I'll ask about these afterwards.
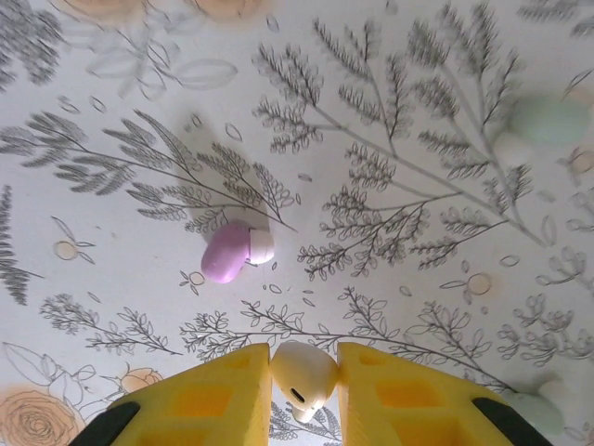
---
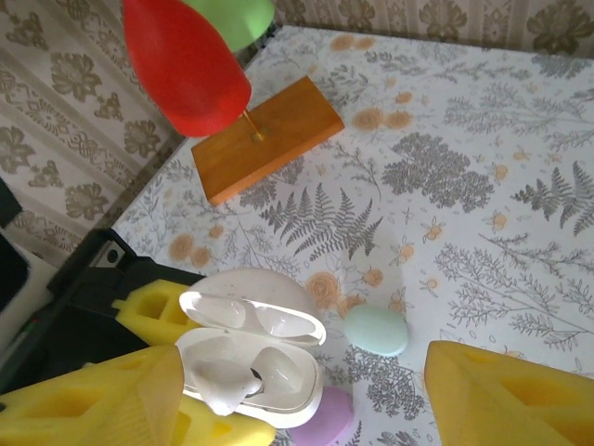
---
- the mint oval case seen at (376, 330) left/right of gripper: Right.
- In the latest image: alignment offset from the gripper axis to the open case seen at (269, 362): 1.0 cm to the left; 1.2 cm down.
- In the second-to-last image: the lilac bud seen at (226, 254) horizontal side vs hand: Left.
